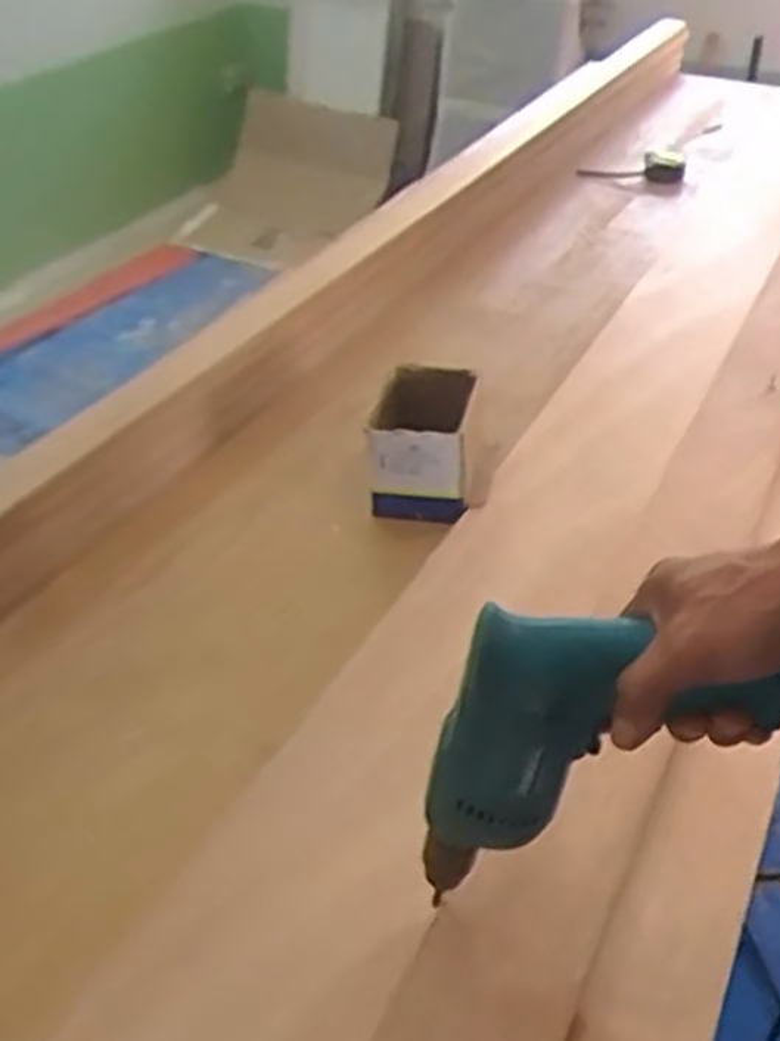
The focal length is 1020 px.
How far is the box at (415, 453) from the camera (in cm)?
103.3
